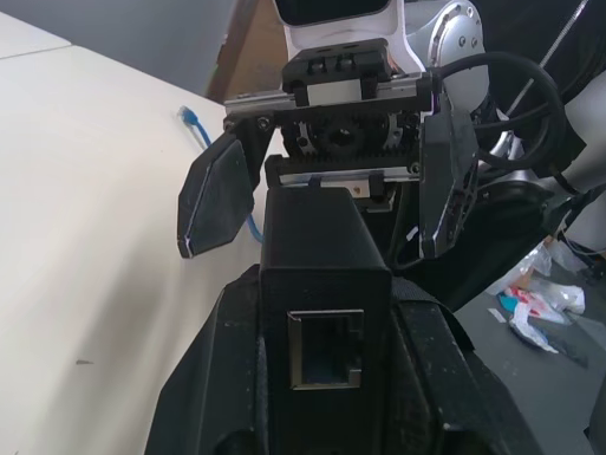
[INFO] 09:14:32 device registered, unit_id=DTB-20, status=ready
Input: Compare the depth of pixel [536, 179] and the point located at [323, 261]. Which is farther?
Output: Pixel [536, 179].
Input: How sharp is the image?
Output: Somewhat soft and grainy
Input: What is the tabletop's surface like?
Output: Mostly plain and smooth, with a small dark mark
Input: Which one's further back, pixel [282, 381] or pixel [213, 173]?
Output: Pixel [213, 173] is more distant.
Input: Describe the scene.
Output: A robot gripper with dark fingers is seen up close beside a pale tabletop, with another gripper mounted on a white and black arm facing it. A blue cable lies on the table, and some plastic bags and litter are on the grey floor at the right.
Input: Report the depth value at pixel [337, 336]. In cm, please.
Output: Estimated at 7.3 cm.
Input: what is distance of pixel [587, 141] to the camera
In cm, please.
Output: Around 30.7 cm.
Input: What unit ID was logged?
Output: The logged unit ID is DTB-20.
